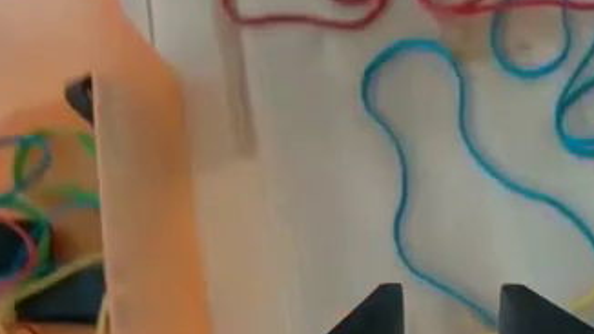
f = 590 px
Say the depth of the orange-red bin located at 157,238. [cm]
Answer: 22.6 cm.
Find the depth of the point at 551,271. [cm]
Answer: 20.1 cm.
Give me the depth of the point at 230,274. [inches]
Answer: 9.8 in.
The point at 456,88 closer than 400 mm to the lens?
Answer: Yep.
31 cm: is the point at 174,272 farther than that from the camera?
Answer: Nope.
